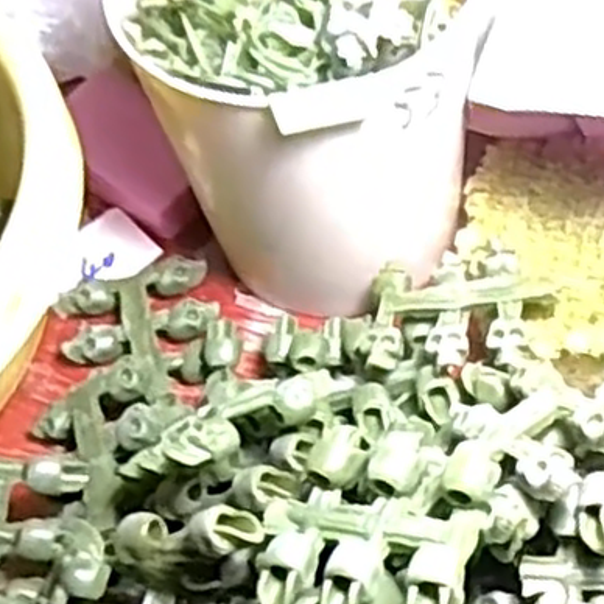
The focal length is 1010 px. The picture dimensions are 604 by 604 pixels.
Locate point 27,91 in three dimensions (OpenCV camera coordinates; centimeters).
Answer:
(-9.0, -6.9, 36.2)

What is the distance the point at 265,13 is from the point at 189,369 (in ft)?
0.43

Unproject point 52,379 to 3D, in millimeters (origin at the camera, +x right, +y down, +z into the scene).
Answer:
(-94, 30, 398)

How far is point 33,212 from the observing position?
0.34 m

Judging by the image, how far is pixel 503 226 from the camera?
37.1 centimetres

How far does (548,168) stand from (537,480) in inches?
6.36

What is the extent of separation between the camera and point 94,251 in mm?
429

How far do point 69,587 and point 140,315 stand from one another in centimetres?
13.0

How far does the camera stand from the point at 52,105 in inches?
14.24

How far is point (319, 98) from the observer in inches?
11.56

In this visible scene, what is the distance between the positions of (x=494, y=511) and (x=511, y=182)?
16.9cm

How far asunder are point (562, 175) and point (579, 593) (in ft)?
0.56

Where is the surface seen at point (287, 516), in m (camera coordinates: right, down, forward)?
(-0.004, 0.058, 0.273)

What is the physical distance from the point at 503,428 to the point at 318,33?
0.13m

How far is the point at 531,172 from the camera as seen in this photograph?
38.3 cm

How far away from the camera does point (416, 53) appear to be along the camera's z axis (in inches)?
11.81

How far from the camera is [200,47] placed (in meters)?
0.32

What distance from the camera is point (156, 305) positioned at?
1.322ft
